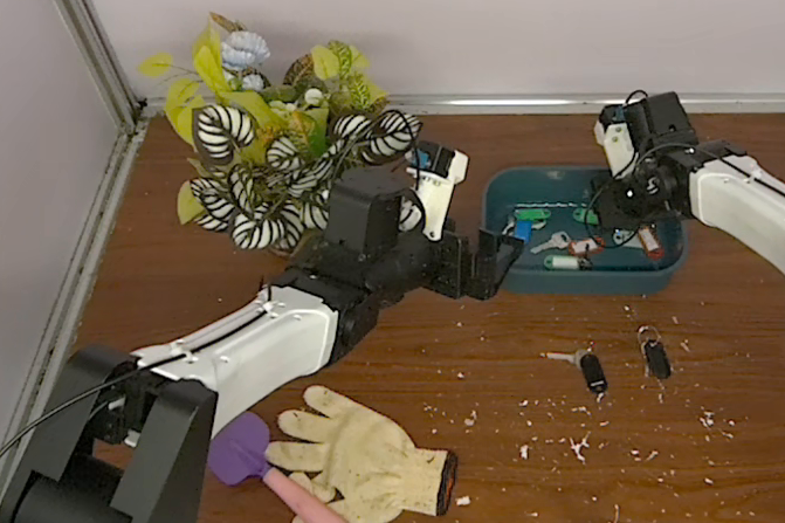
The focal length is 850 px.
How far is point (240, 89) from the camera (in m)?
0.96
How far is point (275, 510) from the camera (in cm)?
86.3
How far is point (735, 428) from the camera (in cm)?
92.7
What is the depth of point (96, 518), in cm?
47.1
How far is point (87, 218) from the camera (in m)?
1.19
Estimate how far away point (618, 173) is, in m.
0.99
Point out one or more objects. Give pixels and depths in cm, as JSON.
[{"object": "artificial potted plant", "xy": [282, 155], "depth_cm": 87.6}, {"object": "beige work glove", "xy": [337, 452], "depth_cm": 90.0}]
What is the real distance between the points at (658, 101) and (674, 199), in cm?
11.6
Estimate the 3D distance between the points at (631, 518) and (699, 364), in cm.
20.0
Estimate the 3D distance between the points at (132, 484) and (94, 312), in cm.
64.2
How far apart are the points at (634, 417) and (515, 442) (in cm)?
13.5
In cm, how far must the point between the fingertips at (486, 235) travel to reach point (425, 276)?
12.3
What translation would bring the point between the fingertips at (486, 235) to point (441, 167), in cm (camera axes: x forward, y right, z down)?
-10.0, -4.3, -7.2
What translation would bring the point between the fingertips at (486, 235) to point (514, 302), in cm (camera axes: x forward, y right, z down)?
11.1, 3.5, 8.8
